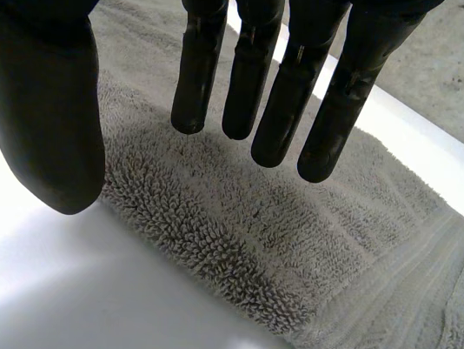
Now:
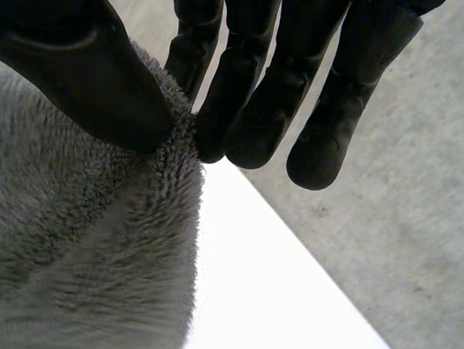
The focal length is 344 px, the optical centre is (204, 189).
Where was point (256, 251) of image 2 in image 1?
[400, 127]
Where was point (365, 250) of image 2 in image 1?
out of view
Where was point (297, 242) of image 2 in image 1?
[432, 123]
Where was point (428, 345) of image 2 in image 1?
out of view
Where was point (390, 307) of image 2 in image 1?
out of view
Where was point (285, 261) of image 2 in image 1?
[429, 137]
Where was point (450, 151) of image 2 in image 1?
out of view
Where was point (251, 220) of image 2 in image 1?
[382, 104]
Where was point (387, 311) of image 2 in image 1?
out of view
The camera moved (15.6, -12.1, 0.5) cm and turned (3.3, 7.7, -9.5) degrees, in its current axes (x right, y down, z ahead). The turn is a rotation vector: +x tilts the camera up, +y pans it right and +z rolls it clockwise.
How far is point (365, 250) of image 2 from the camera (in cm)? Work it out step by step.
In image 1: out of view, so can't triangulate
Depth ~ 60.8 cm
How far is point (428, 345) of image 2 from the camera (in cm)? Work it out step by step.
In image 1: out of view, so can't triangulate
Depth ~ 56.7 cm
